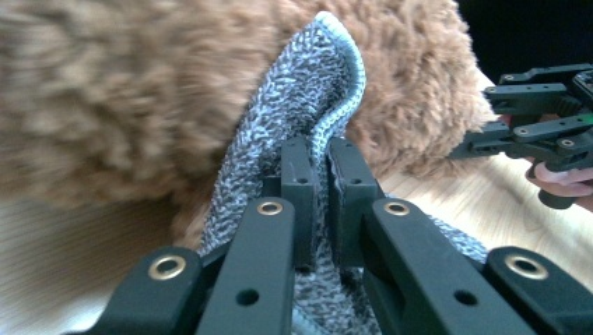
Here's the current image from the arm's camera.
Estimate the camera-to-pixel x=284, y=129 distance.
~4.3 inches

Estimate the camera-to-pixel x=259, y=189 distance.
~4.2 inches

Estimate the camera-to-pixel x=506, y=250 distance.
~2.5 inches

